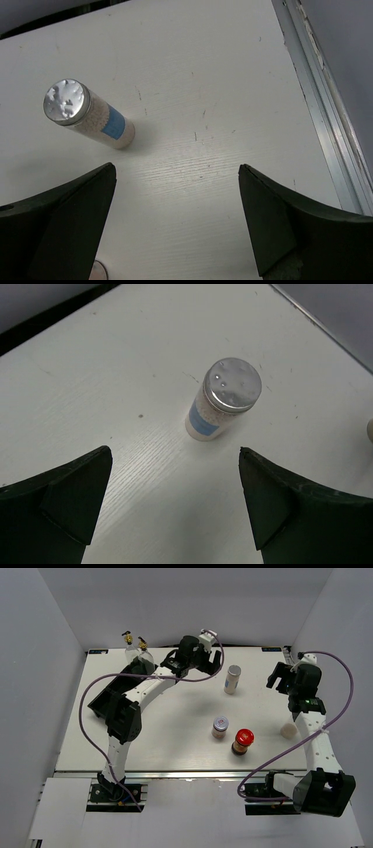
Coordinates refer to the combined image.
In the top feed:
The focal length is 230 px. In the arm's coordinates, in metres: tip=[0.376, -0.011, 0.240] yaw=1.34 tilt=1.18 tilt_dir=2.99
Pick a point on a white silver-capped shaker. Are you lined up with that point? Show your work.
White silver-capped shaker: at (88, 117)
Going straight down, the gripper lands at: (210, 192)
Error right in the image: about -0.138 m
Error up in the image: about 0.084 m
Image right, in the arm's axes = (cos(yaw), sin(yaw)) = (cos(1.34), sin(1.34)) = (0.229, 0.973)
Image up, in the arm's axes = (-sin(yaw), cos(yaw)) = (-0.973, 0.229)
Move = error right * image right + error up * image up = -0.138 * (0.229, 0.973) + 0.084 * (-0.973, 0.229) = (-0.113, -0.115) m
New position = tip + move = (0.376, -0.011) + (-0.113, -0.115) = (0.263, -0.126) m
Distance to move = sqrt((-0.113)^2 + (-0.115)^2) = 0.161 m
Lined up (within 0.02 m)? 0.161 >= 0.02, so no
